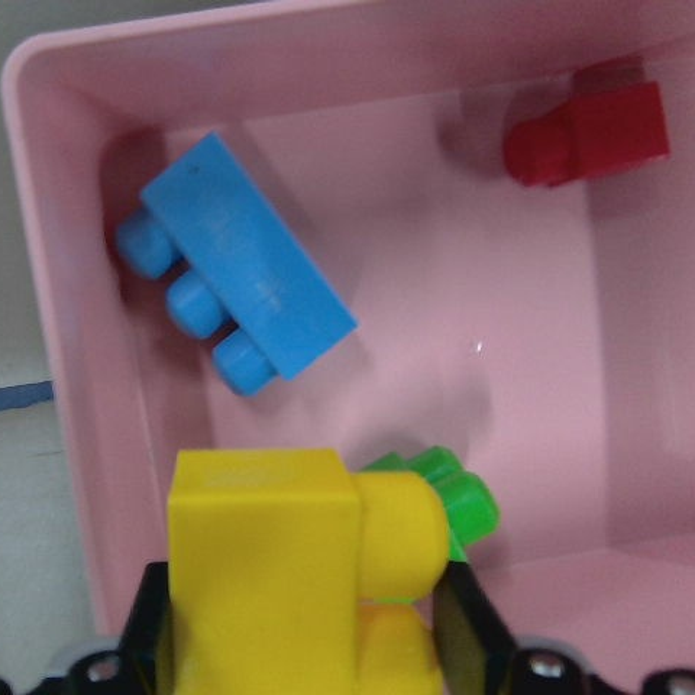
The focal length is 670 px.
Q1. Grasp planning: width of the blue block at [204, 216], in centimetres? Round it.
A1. Approximately 6cm

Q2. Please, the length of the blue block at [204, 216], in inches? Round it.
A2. Approximately 4in

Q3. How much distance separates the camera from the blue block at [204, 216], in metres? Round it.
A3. Approximately 0.26m

